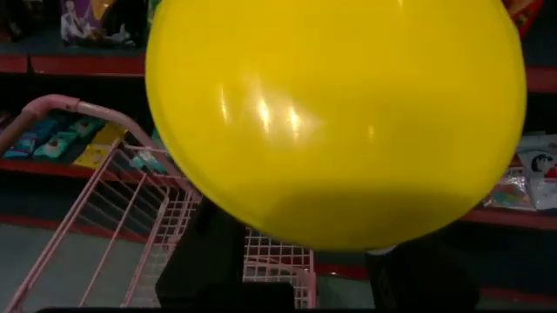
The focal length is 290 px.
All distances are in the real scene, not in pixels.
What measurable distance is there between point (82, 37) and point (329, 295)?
115.1 centimetres

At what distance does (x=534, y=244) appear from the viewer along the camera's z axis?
1.079m

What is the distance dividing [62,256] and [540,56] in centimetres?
192.7

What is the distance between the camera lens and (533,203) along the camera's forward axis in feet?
2.452

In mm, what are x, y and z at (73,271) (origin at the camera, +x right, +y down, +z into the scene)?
(-1009, 558, 1381)

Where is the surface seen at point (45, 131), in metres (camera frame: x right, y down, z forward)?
(-0.883, -0.101, 1.066)

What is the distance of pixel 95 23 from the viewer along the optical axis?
62.4 cm

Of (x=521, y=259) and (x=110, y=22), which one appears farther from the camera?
(x=521, y=259)

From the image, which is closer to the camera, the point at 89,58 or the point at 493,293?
the point at 89,58

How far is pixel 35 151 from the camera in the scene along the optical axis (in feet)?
3.364

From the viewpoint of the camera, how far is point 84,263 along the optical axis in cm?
140.1

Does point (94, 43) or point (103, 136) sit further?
point (103, 136)

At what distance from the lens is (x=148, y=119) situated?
1.069 meters

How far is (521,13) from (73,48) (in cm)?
91.0

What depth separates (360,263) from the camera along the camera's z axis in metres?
1.082

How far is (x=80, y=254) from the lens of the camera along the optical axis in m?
1.439

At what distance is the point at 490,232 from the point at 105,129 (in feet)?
5.057

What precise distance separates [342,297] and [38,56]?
1232 mm

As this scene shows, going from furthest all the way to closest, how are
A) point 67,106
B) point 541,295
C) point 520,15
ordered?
point 541,295 → point 67,106 → point 520,15

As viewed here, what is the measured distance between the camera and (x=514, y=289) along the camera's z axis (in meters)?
1.009

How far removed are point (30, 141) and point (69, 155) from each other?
6.98 inches

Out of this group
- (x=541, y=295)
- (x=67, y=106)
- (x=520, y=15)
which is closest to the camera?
(x=520, y=15)

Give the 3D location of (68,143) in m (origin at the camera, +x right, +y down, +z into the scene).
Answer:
(-0.770, -0.056, 1.031)
